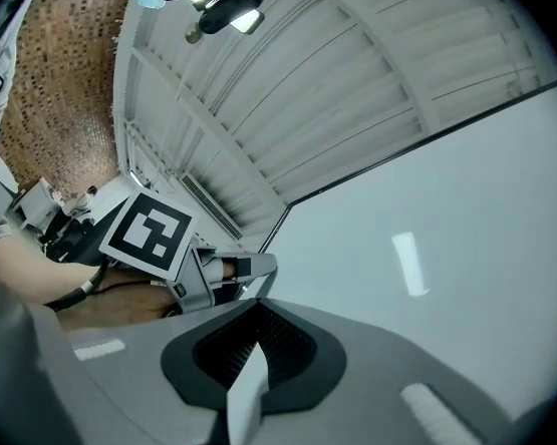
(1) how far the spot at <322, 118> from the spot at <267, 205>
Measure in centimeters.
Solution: Approx. 109cm.
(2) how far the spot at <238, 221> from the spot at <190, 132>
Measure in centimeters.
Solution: Approx. 162cm.
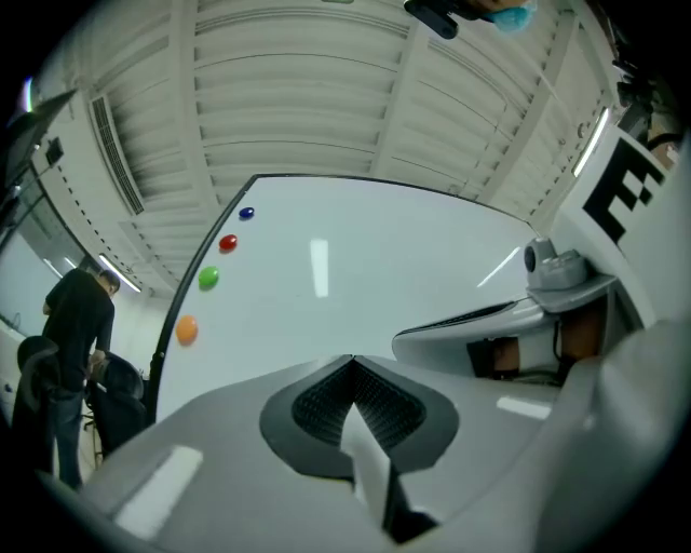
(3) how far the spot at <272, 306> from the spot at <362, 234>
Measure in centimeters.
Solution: Approx. 17cm.
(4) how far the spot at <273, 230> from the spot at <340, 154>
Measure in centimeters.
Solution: Approx. 145cm.
